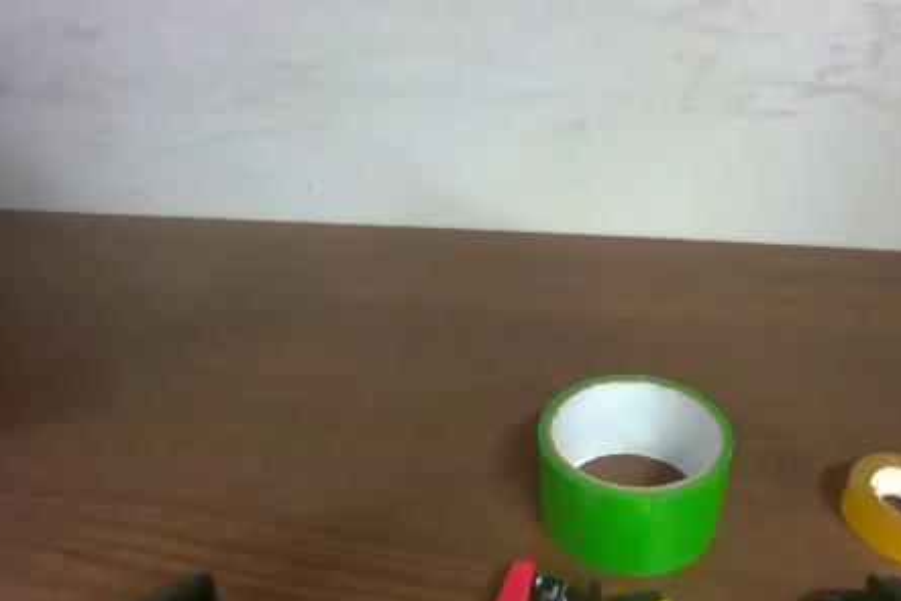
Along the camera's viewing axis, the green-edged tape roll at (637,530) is 11.0 in out.
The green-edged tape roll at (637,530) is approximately 3.2 in in width.
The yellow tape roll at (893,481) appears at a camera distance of 12.8 in.
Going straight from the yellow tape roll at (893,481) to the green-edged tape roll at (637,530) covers 5.5 in.
